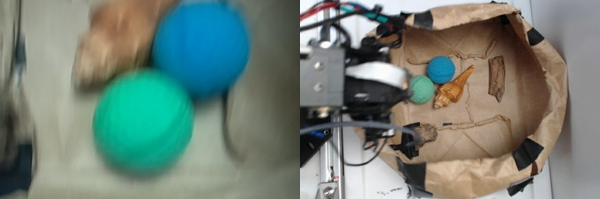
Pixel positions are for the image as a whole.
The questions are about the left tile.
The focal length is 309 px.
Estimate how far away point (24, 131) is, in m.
0.132
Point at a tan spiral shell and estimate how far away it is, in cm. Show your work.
Position in the image: (123, 30)
Edge pixels: (98, 4), (153, 37)
Apparent size = √((153 - 98)² + (37 - 4)²) = 64 px
True size ≈ 2.6 cm
Distance = focal length × true size / apparent size = 309 × 2.6 / 64 = 12.6 cm
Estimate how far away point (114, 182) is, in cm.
13.6
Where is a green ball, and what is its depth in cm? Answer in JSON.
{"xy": [141, 123], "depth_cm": 11.0}
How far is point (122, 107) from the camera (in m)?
0.112
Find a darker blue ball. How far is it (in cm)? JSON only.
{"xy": [201, 44], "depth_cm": 11.5}
